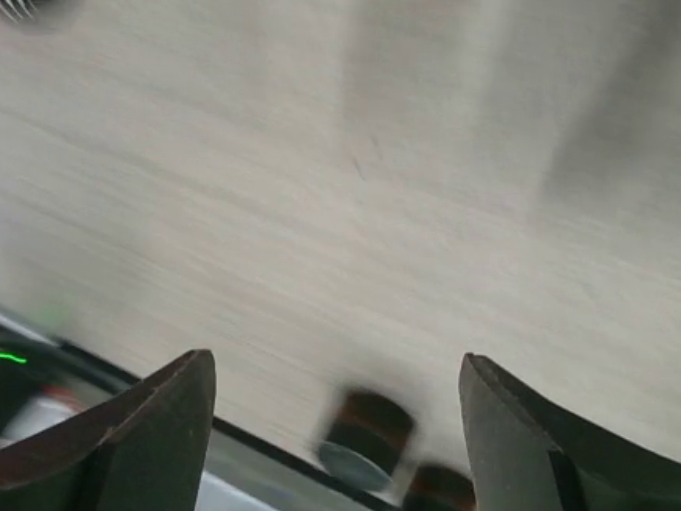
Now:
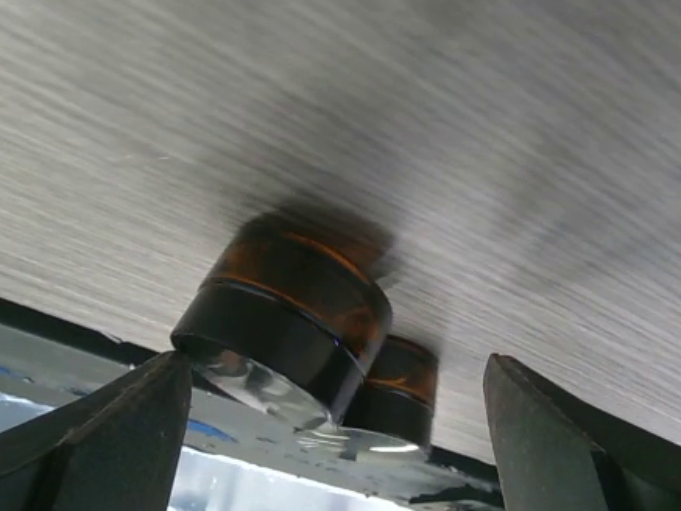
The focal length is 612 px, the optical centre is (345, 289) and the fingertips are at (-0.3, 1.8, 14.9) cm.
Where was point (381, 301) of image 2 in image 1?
[414, 425]
